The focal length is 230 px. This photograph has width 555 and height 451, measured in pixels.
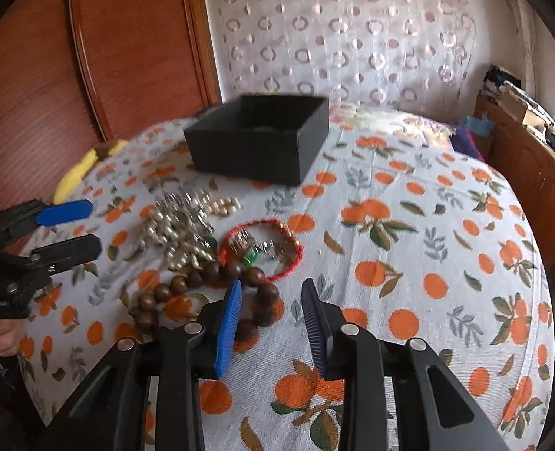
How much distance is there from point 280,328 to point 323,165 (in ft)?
0.567

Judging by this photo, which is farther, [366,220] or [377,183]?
[377,183]

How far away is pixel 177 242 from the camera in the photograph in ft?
0.559

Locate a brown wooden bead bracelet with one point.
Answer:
(206, 279)

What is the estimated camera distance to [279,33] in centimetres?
149.0

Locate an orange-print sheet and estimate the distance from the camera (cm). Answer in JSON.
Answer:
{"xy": [420, 238], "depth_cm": 15.9}

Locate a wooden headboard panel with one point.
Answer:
(124,53)

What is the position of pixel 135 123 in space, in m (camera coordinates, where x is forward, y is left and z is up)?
(0.815, 0.643, 0.469)

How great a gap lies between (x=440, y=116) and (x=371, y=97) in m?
0.665

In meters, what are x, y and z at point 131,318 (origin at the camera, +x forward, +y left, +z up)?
(0.132, 0.106, -0.067)

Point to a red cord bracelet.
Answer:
[263,247]

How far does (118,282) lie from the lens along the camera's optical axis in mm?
154

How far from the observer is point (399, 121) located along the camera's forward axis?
976 millimetres

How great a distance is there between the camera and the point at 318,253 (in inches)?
6.30

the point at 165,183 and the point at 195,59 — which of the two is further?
the point at 195,59

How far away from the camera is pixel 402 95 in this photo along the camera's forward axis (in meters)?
1.527

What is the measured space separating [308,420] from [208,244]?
0.141m

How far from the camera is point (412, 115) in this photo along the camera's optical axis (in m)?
1.048

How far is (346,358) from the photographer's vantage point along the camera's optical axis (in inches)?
2.61

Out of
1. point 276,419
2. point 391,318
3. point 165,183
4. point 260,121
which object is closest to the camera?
point 276,419

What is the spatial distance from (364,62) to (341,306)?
2069mm
